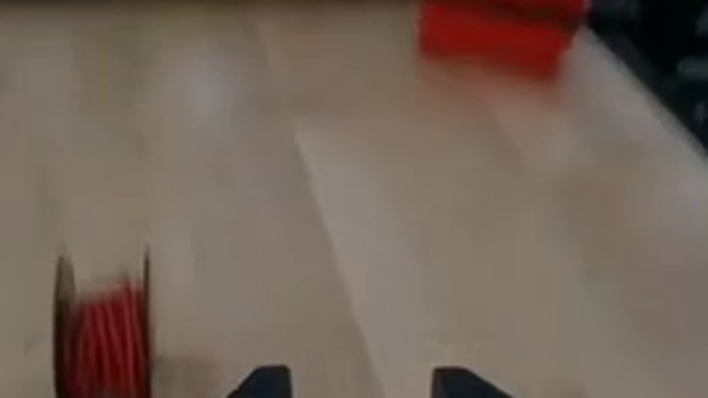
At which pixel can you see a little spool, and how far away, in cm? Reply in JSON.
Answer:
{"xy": [107, 343], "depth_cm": 31.2}

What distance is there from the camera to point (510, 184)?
497 millimetres

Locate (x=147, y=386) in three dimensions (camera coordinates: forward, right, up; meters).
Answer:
(0.327, -0.081, -0.073)

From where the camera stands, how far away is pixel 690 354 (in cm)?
40.2

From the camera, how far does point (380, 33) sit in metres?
0.634

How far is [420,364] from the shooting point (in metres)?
0.374

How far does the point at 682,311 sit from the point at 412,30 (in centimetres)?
30.6

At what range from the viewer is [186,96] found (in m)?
0.534

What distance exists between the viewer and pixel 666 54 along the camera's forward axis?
0.781m

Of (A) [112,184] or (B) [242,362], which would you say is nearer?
(B) [242,362]

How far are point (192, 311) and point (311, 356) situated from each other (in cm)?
6.0

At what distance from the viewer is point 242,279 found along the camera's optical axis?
40.6 cm

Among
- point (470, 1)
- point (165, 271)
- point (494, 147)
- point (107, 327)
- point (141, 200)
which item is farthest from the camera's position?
point (470, 1)

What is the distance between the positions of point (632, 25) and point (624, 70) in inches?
5.72

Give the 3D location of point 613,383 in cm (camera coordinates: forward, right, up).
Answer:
(38.0, 11.3, -8.1)

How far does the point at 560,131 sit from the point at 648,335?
0.579ft

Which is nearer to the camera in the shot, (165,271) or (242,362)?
(242,362)

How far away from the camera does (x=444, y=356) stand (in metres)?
0.381
